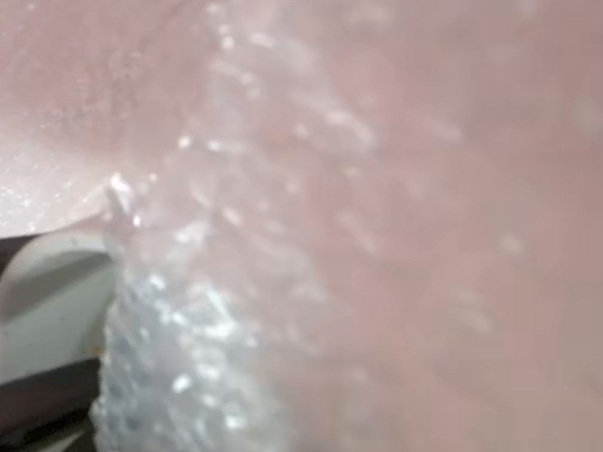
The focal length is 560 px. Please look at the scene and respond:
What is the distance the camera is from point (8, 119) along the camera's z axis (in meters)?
0.233

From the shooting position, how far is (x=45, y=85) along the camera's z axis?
0.217m

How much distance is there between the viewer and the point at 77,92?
210 millimetres

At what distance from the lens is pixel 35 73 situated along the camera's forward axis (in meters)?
0.219

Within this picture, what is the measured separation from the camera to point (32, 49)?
21.6cm
